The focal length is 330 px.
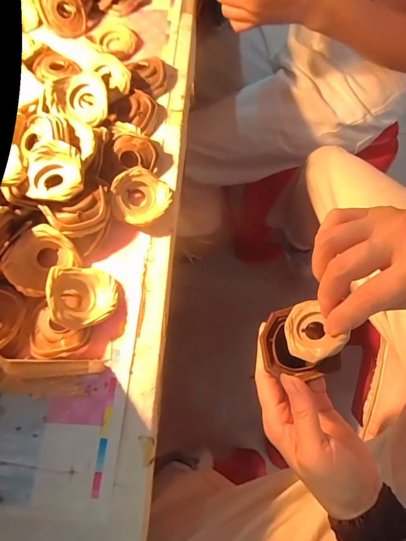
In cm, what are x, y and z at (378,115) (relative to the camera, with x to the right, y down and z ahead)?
(29.4, -26.0, 52.0)

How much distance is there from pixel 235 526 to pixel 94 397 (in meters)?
0.184

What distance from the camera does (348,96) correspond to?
0.505 meters

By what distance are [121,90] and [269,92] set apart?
31.9 cm

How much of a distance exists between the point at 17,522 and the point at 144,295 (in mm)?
167

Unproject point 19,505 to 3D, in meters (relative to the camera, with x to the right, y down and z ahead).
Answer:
(-0.120, 0.154, 0.229)

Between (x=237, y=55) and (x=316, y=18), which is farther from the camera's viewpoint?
(x=237, y=55)

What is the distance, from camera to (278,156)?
585 mm

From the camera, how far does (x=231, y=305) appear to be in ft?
3.287

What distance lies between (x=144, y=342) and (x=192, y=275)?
758 mm

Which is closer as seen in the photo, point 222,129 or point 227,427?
point 222,129

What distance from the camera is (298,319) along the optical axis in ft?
0.843

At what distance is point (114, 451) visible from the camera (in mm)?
233

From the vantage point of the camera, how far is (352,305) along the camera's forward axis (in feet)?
0.671

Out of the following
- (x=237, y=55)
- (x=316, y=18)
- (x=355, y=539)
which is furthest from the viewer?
(x=237, y=55)

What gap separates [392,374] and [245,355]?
1.796 ft

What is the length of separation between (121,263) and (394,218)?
0.206m

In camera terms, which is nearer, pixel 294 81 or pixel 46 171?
pixel 46 171

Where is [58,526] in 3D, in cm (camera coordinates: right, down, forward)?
(-9.3, 16.5, 22.4)

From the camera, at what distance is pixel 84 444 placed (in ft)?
0.771

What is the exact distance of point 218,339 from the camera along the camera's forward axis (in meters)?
0.950

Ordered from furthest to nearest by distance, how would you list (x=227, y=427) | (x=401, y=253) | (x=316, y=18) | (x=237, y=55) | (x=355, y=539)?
(x=227, y=427), (x=237, y=55), (x=316, y=18), (x=355, y=539), (x=401, y=253)

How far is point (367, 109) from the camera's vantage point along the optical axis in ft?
1.666
